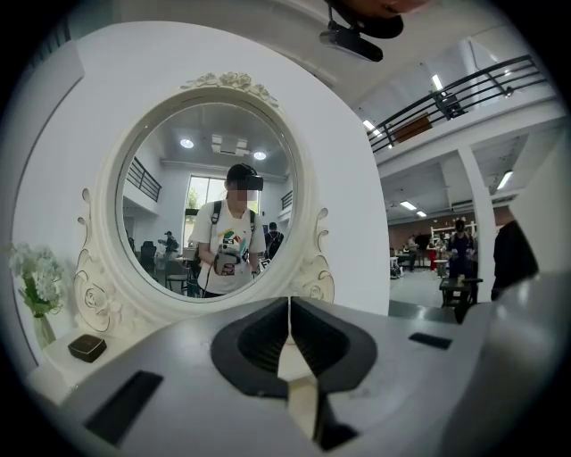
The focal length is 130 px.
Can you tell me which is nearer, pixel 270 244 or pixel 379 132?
pixel 270 244

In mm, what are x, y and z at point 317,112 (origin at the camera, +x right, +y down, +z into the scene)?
(136, -527, 481)

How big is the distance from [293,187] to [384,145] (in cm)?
332.5

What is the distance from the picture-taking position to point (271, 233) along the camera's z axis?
0.323 m

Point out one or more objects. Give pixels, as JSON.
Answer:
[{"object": "round mirror", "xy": [215, 197]}]

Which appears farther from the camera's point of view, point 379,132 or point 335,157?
point 379,132

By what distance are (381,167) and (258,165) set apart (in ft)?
9.679

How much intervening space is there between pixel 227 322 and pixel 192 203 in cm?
29.4

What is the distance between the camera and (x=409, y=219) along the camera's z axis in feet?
13.457

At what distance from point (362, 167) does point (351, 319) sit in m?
0.754

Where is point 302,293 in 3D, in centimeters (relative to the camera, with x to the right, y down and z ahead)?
(3.9, 15.4, 30.6)

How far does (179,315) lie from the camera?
0.616ft

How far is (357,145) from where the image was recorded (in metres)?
0.633

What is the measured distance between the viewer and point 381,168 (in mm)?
2244

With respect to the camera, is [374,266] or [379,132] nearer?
[374,266]

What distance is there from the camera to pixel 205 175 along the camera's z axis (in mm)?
285

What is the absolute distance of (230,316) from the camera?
2.71 inches

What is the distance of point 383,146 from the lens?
2210 mm
